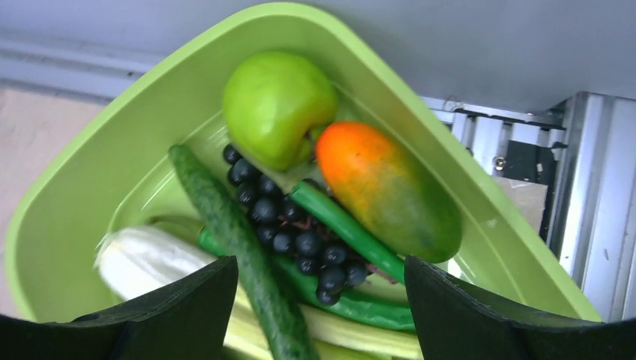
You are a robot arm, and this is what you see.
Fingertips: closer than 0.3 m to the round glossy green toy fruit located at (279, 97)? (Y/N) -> Y
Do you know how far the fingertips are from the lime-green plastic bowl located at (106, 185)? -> 19.0 cm
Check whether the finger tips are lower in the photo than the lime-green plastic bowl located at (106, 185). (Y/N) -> Y
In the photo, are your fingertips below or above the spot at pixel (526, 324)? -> above
